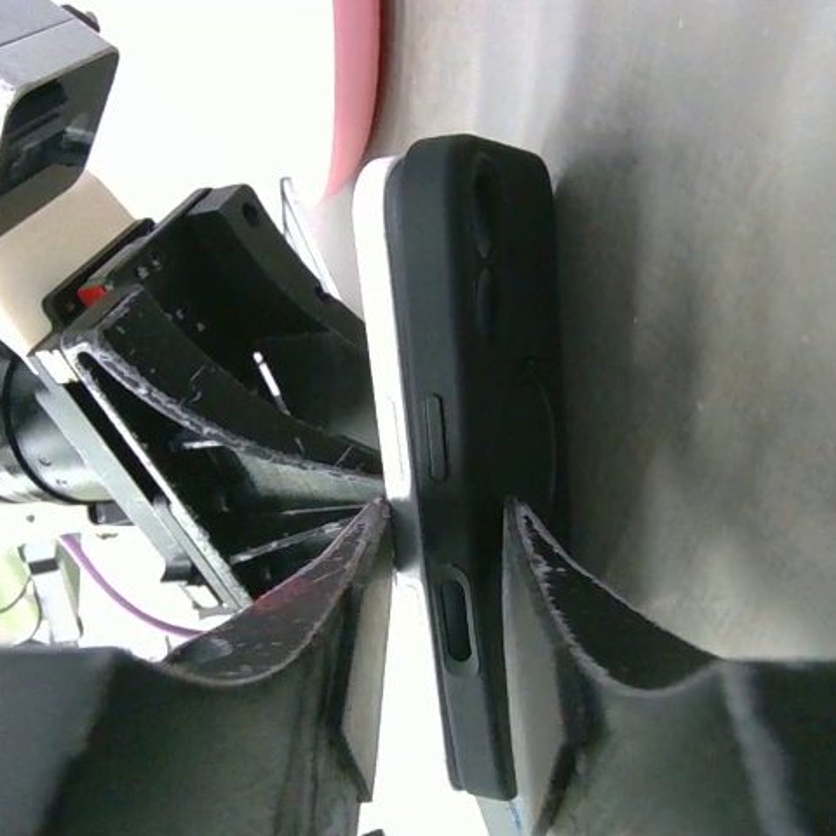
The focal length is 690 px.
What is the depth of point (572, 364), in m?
0.19
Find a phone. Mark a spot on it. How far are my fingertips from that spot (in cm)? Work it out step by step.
Where the fingertips would meet: pixel (449, 516), depth ~ 14.9 cm
Phone: pixel (457, 213), depth ~ 12.4 cm
Forward = object depth - fingertip depth = 12.4 - 14.9 = -2.5 cm
Right of the fingertips ~ 0.2 cm
Down from the fingertips ~ -5.8 cm
Total distance = sqrt(forward**2 + right**2 + down**2) = sqrt((-2.5)**2 + 0.2**2 + (-5.8)**2) = 6.3 cm
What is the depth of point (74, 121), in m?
0.16
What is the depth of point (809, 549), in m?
0.12
